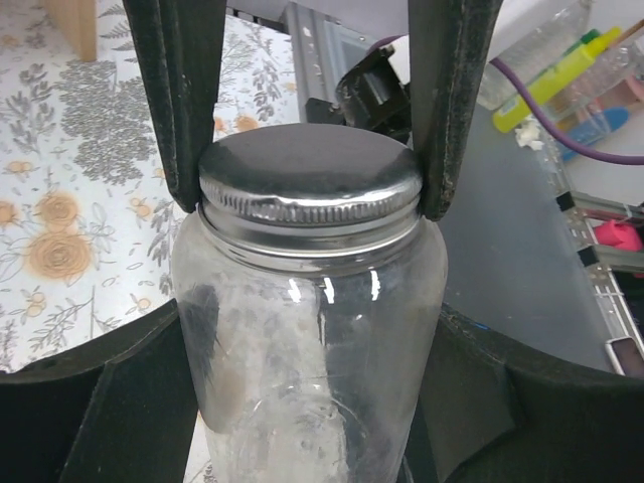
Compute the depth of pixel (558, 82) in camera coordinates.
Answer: 63.2 cm
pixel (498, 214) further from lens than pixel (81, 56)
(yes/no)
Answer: Yes
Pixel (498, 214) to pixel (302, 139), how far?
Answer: 58.8 cm
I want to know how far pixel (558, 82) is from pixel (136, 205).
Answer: 66.3 cm
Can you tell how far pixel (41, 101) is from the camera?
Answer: 36.7 cm
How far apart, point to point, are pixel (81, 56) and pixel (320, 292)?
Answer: 45.3 cm
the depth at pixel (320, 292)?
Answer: 7.6 cm
